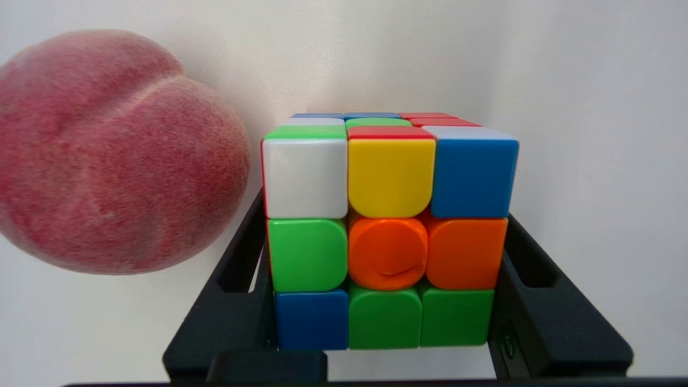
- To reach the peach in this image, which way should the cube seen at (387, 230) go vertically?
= up
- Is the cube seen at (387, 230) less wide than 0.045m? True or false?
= true
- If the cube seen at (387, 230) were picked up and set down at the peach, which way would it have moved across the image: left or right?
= left
